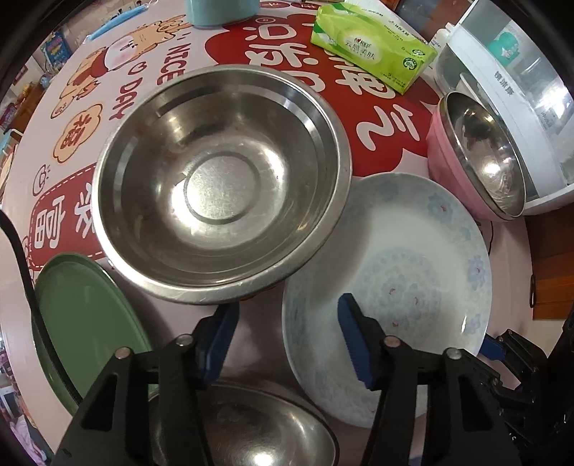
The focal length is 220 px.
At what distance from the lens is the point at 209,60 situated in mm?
169

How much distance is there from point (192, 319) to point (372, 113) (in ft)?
0.75

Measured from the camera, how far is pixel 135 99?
0.509 ft

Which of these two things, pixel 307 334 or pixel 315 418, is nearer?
pixel 315 418

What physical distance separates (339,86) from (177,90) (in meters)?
0.15

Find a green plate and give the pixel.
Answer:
(83, 315)

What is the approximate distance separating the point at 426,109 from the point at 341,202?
0.21 meters

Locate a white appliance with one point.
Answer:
(520,89)

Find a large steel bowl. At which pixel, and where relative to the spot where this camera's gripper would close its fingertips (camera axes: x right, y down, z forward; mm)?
(222, 183), offset (-44, -77, 16)

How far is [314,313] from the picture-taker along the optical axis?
0.438 ft

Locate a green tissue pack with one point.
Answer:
(373, 46)

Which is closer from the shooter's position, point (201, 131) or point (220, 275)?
point (220, 275)

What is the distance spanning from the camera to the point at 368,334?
0.265 ft

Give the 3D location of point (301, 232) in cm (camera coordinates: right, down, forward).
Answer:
(0.7, -0.5, 10.5)

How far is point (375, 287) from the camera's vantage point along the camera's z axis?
14.4 centimetres

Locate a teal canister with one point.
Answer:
[219,13]

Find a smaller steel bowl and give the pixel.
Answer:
(251, 426)

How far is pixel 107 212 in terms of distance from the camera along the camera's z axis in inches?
3.71

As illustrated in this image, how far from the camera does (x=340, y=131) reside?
0.11 meters

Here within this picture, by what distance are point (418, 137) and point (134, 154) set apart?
243 mm

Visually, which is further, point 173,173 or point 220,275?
point 173,173

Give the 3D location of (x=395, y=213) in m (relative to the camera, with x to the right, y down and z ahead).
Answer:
(0.082, -0.022, 0.151)

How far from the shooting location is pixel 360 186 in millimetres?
130
